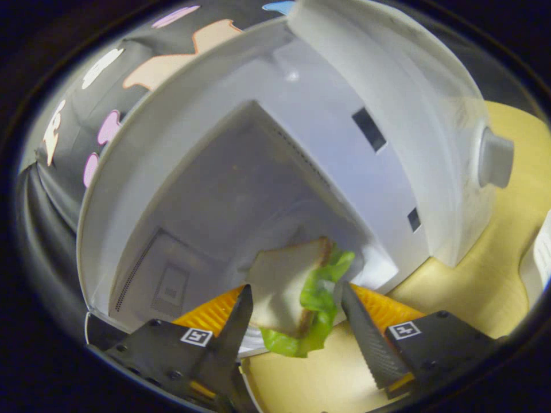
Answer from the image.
Pixel (175, 206) sits 12.1 centimeters from the camera.
Of pixel (207, 329) and pixel (346, 303), the shallower in depth is pixel (207, 329).
Between pixel (386, 320) and pixel (409, 273), the more distant from the lens is pixel (409, 273).
In this image, the depth of pixel (442, 263) is roughly 12.9 centimeters.
Pixel (170, 259) is at a depth of 14.2 centimeters.
